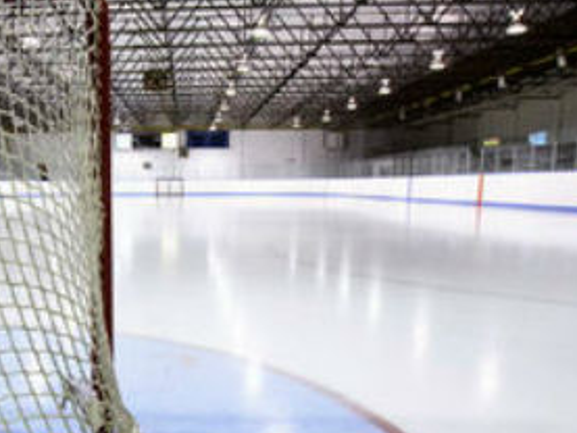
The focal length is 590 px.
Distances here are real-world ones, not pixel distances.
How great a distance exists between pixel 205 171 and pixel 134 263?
2909 centimetres

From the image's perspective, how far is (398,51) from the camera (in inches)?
885

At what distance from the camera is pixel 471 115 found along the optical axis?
33.8m

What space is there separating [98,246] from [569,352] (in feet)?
9.18

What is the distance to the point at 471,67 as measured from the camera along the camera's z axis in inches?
935

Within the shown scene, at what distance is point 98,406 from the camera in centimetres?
174

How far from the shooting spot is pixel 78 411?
6.30ft

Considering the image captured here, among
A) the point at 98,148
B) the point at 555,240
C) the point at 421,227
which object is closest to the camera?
the point at 98,148

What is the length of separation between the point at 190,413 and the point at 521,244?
7418mm

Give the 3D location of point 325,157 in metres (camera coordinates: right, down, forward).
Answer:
(1.98, -3.68, 37.99)

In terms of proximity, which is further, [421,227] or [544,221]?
[544,221]

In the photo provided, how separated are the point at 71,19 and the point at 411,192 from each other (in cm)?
2505

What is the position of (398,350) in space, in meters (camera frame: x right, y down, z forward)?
(0.55, 0.72, 3.37)

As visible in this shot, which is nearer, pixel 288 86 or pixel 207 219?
pixel 207 219

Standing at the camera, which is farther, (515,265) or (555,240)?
(555,240)

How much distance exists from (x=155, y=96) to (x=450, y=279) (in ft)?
77.6

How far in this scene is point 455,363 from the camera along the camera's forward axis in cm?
323

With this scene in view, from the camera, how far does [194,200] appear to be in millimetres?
25854

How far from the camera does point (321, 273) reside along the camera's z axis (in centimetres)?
582

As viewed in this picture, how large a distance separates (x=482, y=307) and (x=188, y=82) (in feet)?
73.4

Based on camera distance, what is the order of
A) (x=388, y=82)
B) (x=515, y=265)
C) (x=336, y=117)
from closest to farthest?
(x=515, y=265)
(x=388, y=82)
(x=336, y=117)

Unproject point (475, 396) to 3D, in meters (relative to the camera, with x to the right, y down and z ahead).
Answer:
(0.77, 0.78, 2.79)

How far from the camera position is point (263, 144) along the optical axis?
3639 cm
